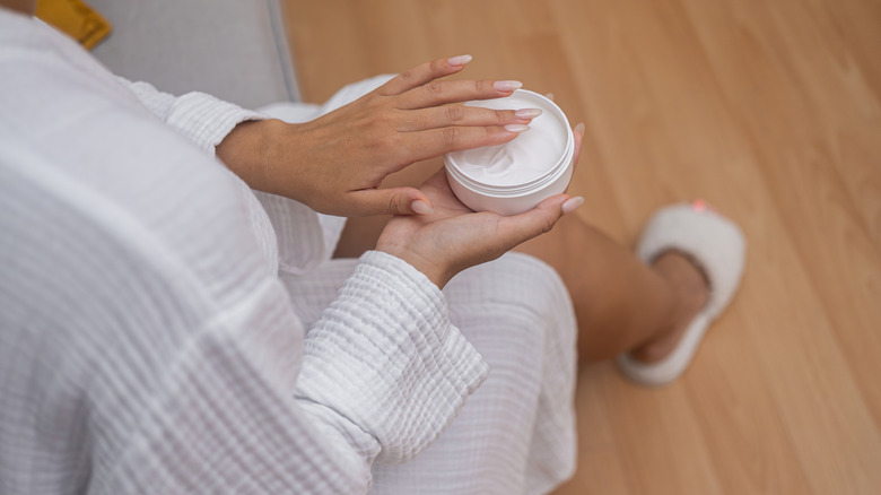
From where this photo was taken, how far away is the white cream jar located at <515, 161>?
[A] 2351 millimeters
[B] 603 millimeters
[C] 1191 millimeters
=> B
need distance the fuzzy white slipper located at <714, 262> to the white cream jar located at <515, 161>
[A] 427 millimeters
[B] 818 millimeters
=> A
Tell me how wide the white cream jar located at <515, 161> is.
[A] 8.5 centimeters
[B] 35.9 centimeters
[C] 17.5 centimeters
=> A
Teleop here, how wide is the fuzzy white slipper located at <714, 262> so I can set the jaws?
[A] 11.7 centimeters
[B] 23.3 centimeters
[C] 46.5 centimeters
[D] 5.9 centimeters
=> A
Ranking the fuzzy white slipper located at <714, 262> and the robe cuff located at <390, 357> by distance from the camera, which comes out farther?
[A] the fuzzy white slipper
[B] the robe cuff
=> A
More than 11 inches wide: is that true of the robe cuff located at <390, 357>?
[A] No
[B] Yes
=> A
